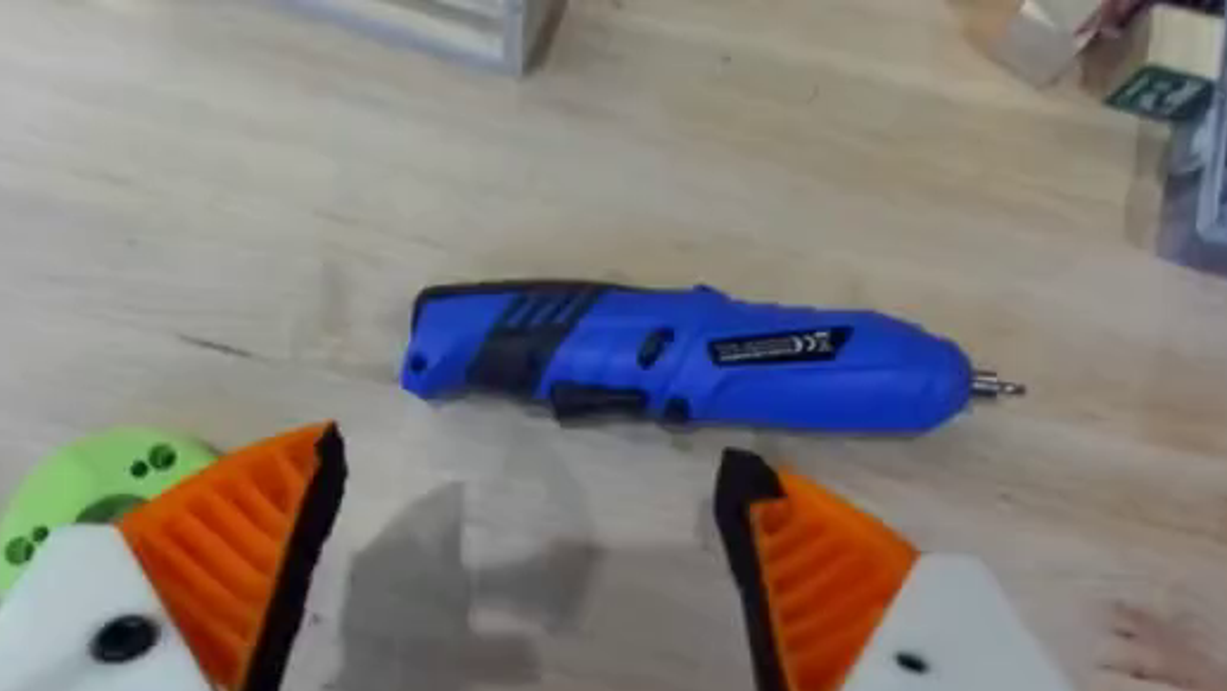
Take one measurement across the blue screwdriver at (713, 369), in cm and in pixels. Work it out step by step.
Physical span ≈ 4.8 cm
Endpoints: (711, 424), (717, 291)
Apparent span = sqrt((717 - 711)^2 + (424 - 291)^2) = 133 px
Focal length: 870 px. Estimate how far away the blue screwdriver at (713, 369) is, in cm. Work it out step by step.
Depth = focal length * physical span / apparent span = 870 * 4.8 / 133 = 31.4 cm
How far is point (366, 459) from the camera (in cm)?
33.3
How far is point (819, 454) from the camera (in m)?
0.335
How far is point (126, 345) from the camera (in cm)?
34.3
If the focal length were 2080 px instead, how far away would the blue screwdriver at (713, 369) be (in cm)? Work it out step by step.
Depth = focal length * physical span / apparent span = 2080 * 4.8 / 133 = 75.1 cm
